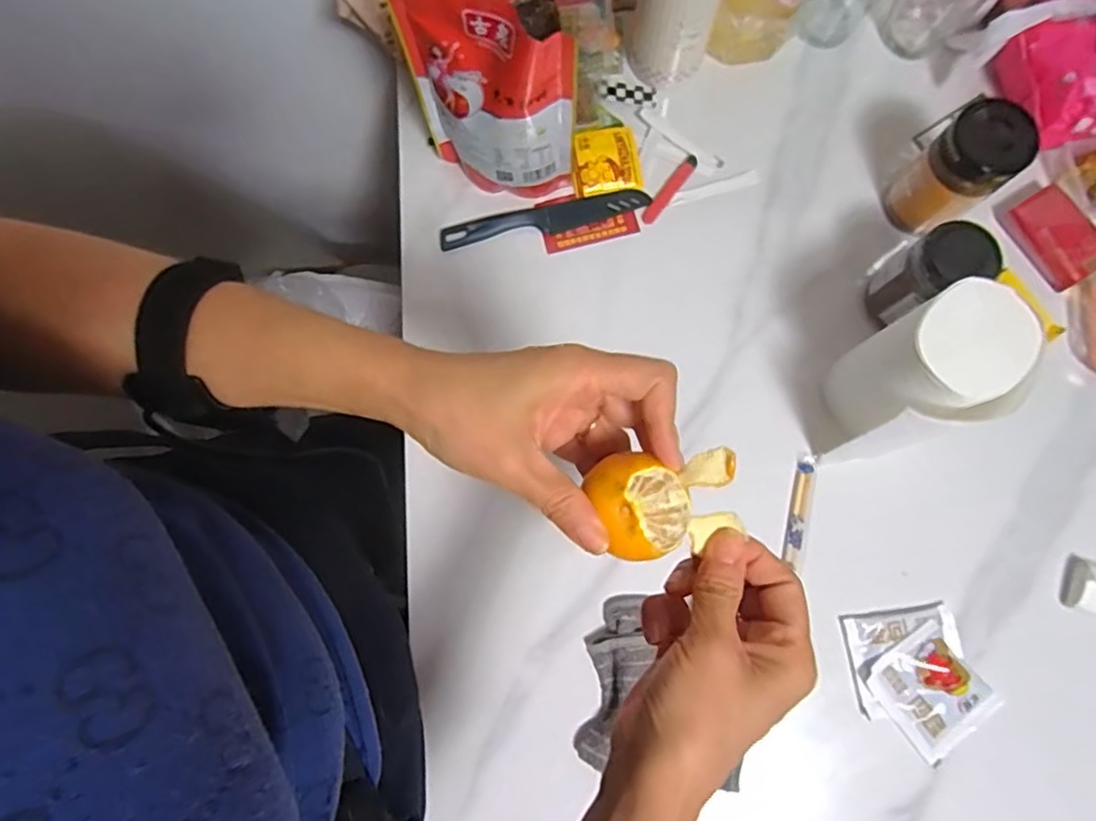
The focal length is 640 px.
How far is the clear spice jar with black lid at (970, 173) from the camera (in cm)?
54.2
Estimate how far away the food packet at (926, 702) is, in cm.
50.7
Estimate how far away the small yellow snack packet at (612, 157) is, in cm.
60.5
